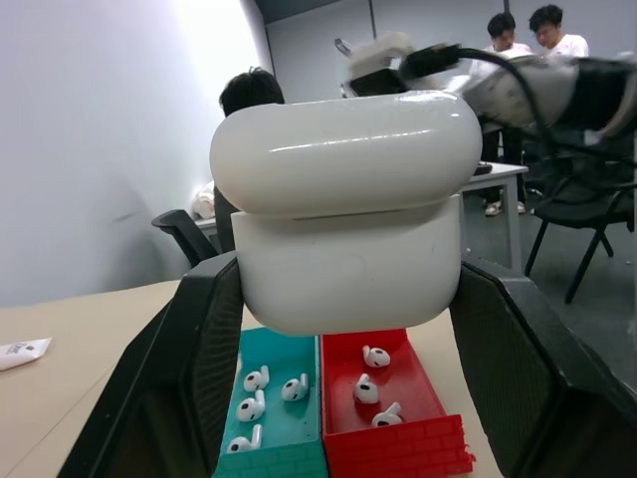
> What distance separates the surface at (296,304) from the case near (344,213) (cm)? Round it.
approx. 2 centimetres
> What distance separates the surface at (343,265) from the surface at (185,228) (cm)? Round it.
approx. 100 centimetres
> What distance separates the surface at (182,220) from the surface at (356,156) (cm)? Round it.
approx. 105 centimetres
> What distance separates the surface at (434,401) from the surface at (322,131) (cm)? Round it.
approx. 27 centimetres
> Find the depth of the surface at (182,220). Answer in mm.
approx. 1059 millimetres
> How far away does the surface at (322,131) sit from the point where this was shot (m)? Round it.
approx. 0.08 metres
